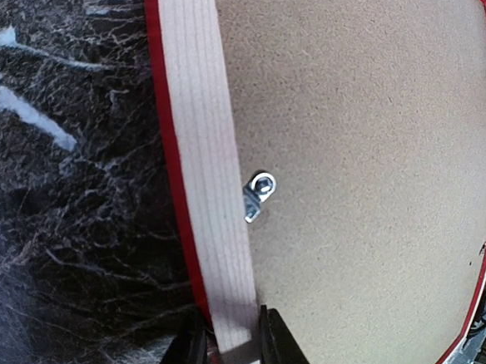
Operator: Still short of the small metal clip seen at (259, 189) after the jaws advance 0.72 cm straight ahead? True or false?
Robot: True.
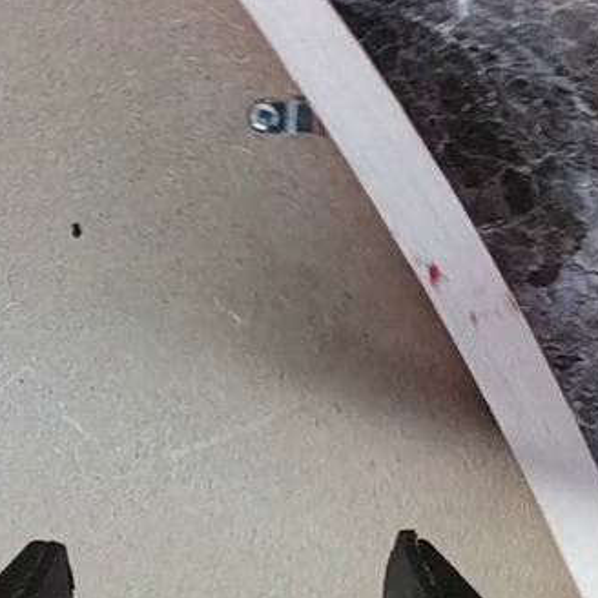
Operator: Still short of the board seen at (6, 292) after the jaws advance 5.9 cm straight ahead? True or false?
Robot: True.
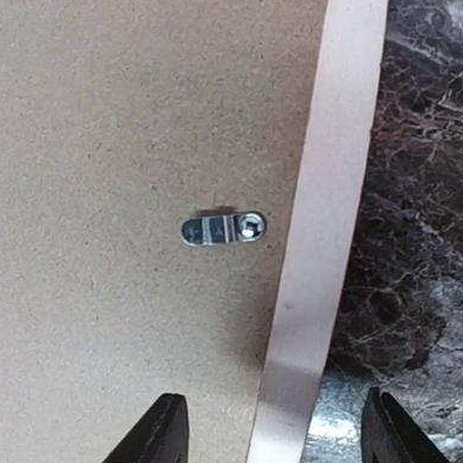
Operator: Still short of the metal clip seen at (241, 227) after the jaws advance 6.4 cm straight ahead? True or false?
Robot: False.
